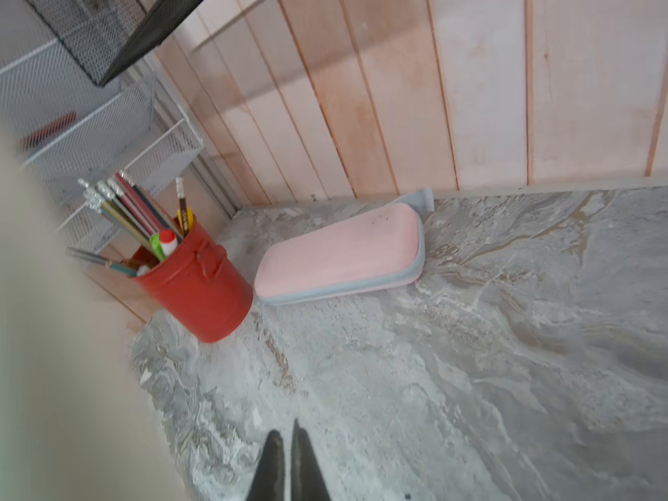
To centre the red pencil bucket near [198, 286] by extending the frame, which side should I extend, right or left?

Left

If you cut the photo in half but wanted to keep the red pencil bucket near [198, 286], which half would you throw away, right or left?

Right

